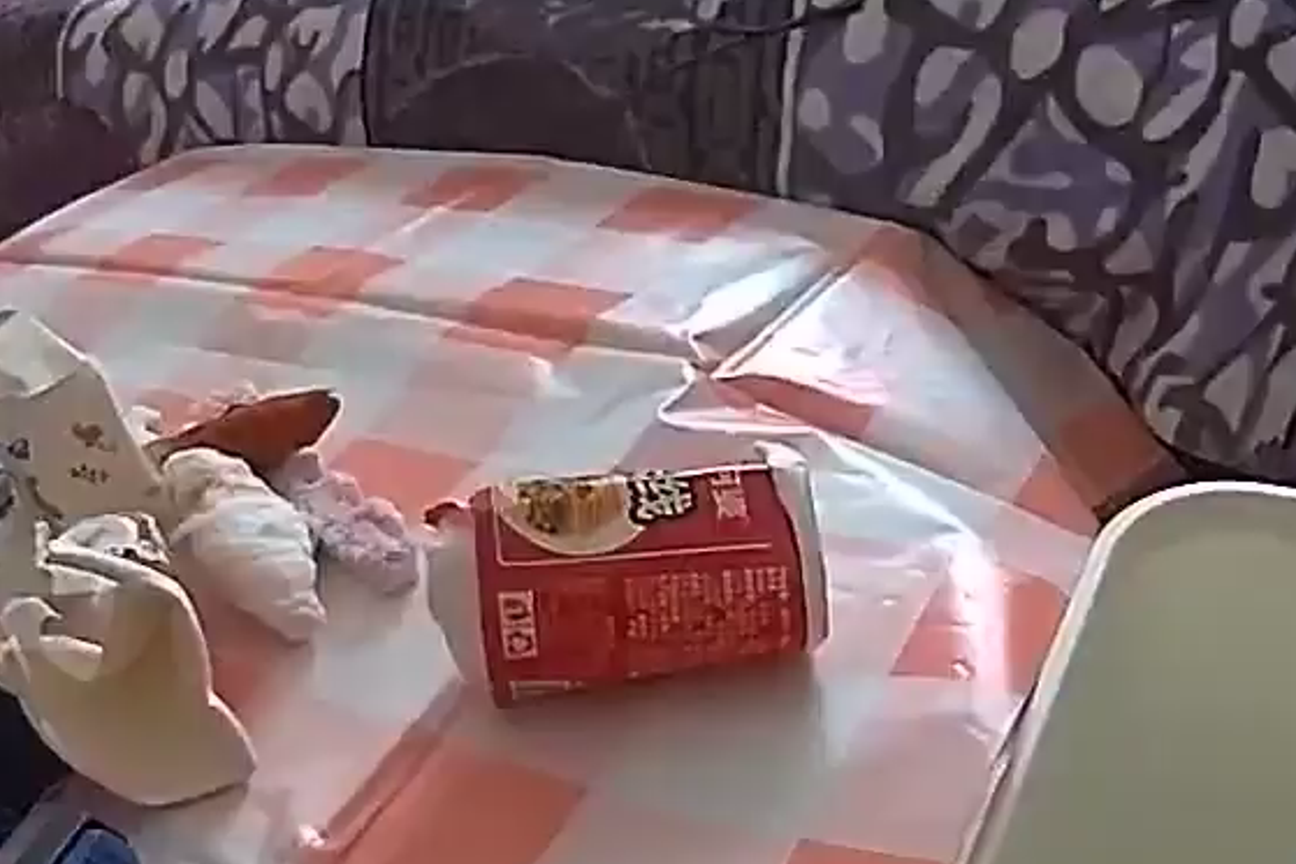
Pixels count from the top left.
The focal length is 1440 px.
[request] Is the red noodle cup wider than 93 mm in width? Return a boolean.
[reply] false
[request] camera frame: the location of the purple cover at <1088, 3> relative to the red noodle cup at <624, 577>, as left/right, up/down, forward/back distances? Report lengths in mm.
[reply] right: 184 mm, up: 227 mm and forward: 248 mm
